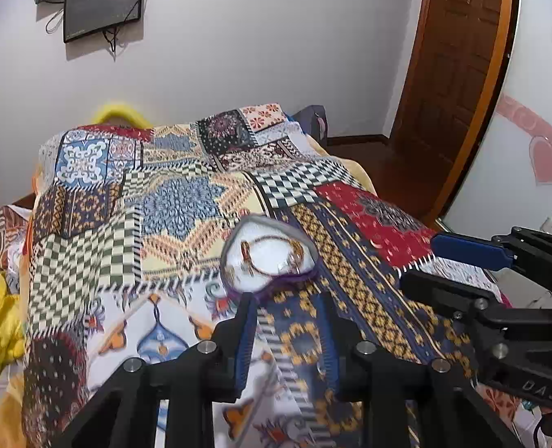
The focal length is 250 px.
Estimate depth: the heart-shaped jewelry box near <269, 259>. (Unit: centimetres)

About 25.4 centimetres.

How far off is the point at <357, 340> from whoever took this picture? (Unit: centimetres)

About 8.0 centimetres.

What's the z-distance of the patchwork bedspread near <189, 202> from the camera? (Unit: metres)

About 0.328 metres.

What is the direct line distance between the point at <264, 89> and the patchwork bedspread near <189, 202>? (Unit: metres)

About 1.291 metres.

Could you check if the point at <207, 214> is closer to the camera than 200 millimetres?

No.

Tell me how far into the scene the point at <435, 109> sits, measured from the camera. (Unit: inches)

About 57.3 inches.

